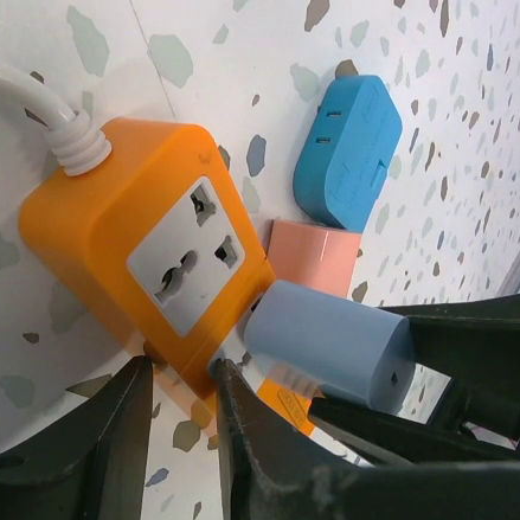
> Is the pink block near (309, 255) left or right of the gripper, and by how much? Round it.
My estimate is 0.05 meters to the right.
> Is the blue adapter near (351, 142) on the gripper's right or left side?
Should be right.
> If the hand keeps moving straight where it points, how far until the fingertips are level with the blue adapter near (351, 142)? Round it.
That'd be 0.10 meters.
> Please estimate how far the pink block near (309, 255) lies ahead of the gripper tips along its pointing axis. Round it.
Still 0.05 meters.
